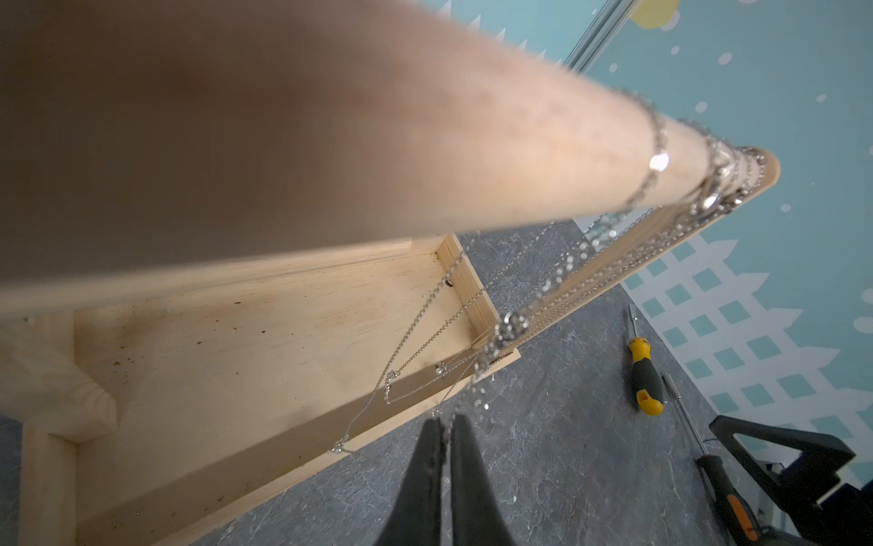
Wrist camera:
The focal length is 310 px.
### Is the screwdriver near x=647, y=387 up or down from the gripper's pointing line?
down

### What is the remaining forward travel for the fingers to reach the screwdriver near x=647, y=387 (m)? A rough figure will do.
0.22

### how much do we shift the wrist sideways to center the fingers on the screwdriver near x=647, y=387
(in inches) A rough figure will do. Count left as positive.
-10

